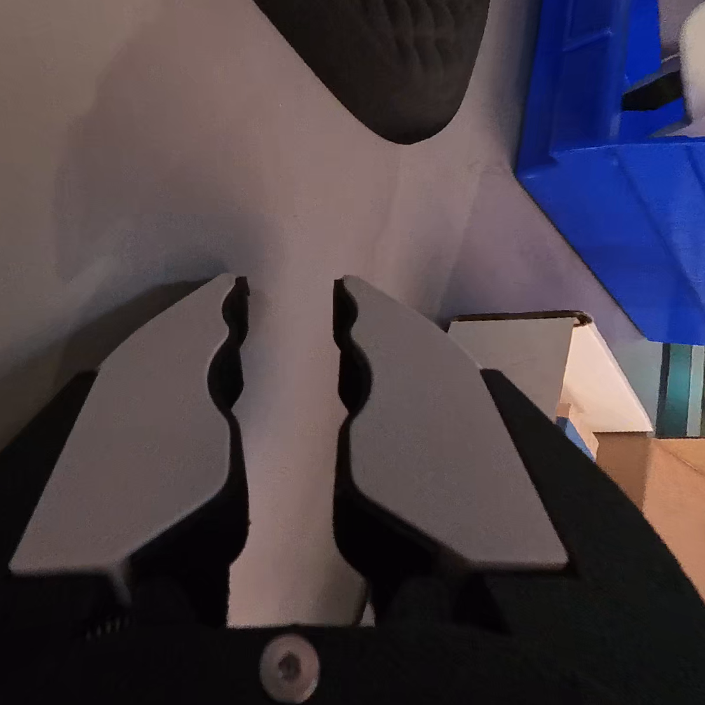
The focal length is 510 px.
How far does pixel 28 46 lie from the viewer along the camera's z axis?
3.93 inches

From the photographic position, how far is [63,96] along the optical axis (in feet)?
0.348

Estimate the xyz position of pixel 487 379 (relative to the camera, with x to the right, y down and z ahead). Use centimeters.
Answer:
(2.4, 0.4, 9.6)

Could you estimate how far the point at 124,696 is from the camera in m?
0.049

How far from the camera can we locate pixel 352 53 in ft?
0.530

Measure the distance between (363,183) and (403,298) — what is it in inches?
1.88

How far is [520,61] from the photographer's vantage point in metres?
0.285

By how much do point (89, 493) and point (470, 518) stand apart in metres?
0.053

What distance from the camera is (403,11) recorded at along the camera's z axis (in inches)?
6.77

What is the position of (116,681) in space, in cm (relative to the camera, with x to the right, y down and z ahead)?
(-2.3, 3.1, 5.0)

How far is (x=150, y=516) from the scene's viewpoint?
68 mm

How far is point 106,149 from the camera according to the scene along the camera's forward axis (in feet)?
0.374

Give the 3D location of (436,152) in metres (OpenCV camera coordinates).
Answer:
(0.036, -0.089, 0.223)

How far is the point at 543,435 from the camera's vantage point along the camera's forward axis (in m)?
0.087
